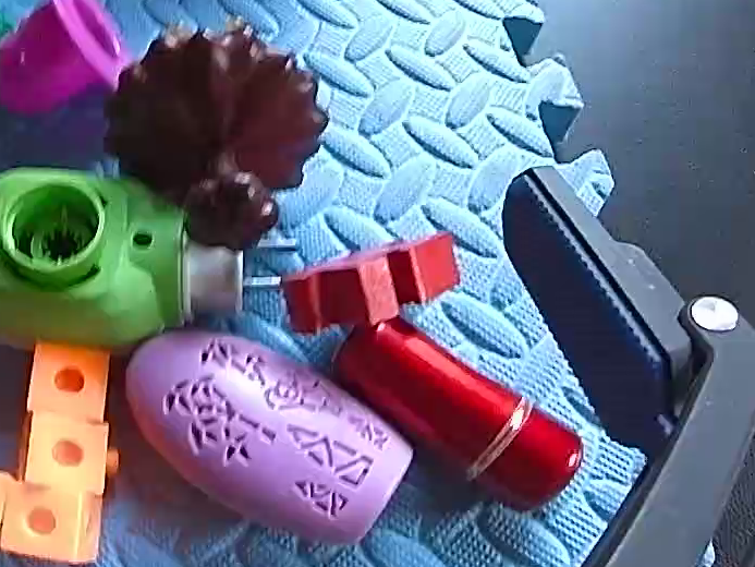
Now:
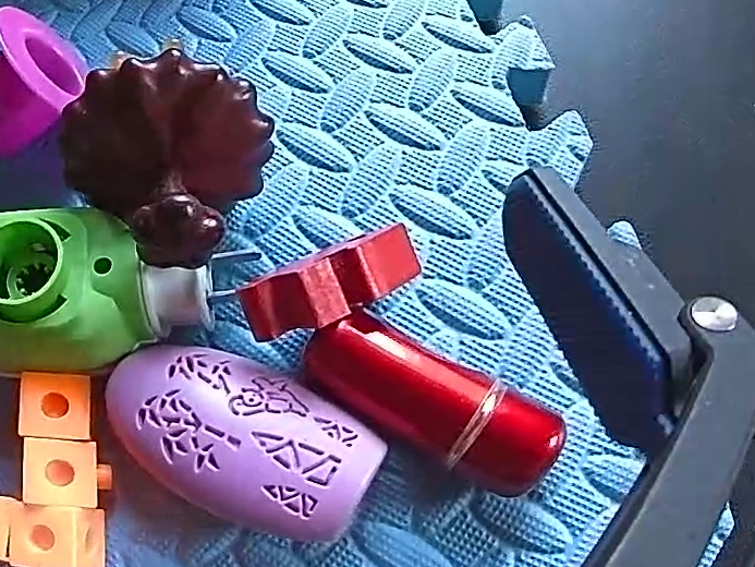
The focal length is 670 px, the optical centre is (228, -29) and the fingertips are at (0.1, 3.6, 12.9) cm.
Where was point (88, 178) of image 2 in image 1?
[142, 145]
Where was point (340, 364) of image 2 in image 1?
[376, 365]
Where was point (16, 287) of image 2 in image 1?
[42, 251]
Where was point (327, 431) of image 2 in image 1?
[359, 430]
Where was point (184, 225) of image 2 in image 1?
[243, 206]
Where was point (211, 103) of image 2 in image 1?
[276, 88]
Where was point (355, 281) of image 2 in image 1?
[404, 283]
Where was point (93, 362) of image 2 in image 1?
[117, 339]
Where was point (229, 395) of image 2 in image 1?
[264, 386]
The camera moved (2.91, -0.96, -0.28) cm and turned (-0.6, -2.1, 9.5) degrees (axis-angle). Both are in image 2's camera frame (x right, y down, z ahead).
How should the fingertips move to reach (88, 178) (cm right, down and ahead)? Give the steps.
Match in image 1: (142, 145)
Lens distortion: small
Corrected for the turn = (142, 145) rotated by (0.6, 2.1, -9.5) degrees = (196, 147)
Parallax in x = 196 - 88 = 108 px
Pixels from centre = 196 - 228 = -32 px
Depth = (focal length * move right - pixels from centre * move ahead) / parallax = (670 * 2.91 - (-32) * (-0.28)) / 108 = (1949.7 - 8.96) / 108 = 1940.74 / 108 = 18.0 cm
Right of the camera ≈ -3.9 cm
Down from the camera ≈ 5.8 cm
Offset = (right, down, depth) - fingertips = (-3.9, 5.8, 18.0) - (0.1, 3.6, 12.9) = (-4.0, 2.2, 5.1) cm
Between the fingers? no
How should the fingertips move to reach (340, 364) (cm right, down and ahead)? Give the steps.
Match in image 1: (376, 365)
Lens distortion: too large to triangulate
Depth ≈ 14.4 cm
Right of the camera ≈ 2.8 cm
Down from the camera ≈ 9.7 cm
Offset = (right, down, depth) - fingertips = (2.8, 9.7, 14.4) - (0.1, 3.6, 12.9) = (2.7, 6.1, 1.5) cm
Between the fingers? no
